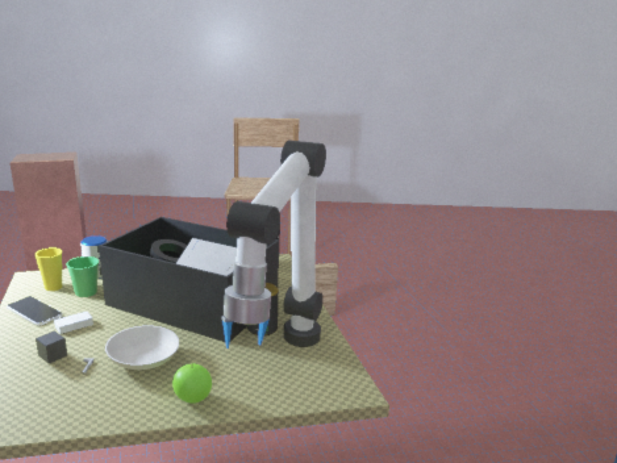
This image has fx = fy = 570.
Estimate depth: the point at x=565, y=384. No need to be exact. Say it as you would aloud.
two hundred fifty-six centimetres
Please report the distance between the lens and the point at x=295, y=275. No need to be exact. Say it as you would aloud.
one hundred twenty-five centimetres
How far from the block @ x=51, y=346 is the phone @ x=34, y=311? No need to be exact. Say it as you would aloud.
twenty-five centimetres
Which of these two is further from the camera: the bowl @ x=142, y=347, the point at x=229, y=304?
the bowl @ x=142, y=347
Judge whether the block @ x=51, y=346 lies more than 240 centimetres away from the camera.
no
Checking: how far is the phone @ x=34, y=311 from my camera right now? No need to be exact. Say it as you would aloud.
one hundred thirty-six centimetres
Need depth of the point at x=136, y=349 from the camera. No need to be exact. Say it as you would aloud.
one hundred twenty-four centimetres
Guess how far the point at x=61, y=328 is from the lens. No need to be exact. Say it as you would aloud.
one hundred twenty-eight centimetres
